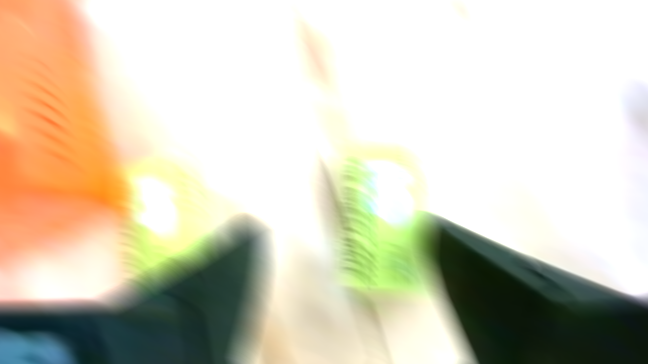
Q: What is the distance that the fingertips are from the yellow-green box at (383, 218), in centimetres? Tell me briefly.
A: Around 1.3 centimeters to the yellow-green box at (383, 218).
